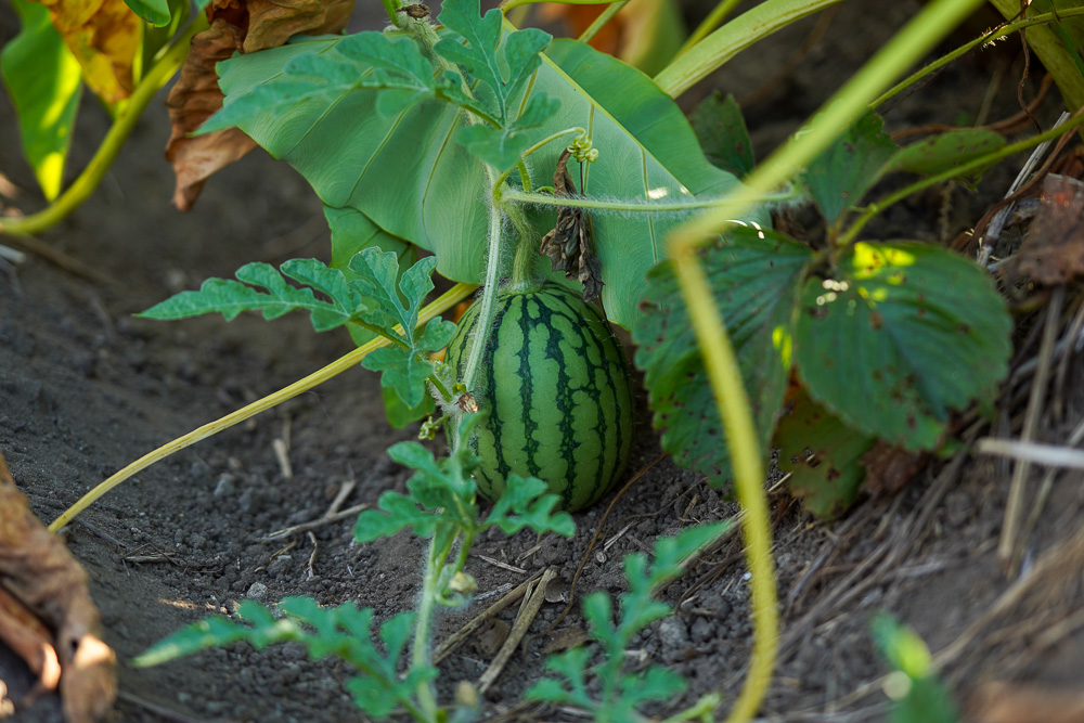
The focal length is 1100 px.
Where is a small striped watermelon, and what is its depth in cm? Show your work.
Location: (549, 395)
Edge pixels: (525, 293), (575, 510)
Size in the image = sqrt((575 - 525)**2 + (510 - 293)**2) = 223 px
True size ~ 9.4 cm
Depth = focal length * true size / size in the image = 1100 * 9.4 / 223 = 46.4 cm
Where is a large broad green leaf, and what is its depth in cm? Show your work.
Location: (449, 177)
Edge pixels: (223, 112), (726, 190)
Size in the image = sqrt((726 - 223)**2 + (190 - 112)**2) = 509 px
True size ~ 23.0 cm
Depth = focal length * true size / size in the image = 1100 * 23.0 / 509 = 49.7 cm
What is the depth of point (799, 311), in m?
0.36
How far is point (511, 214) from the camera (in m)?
0.46
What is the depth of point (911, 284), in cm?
35.8
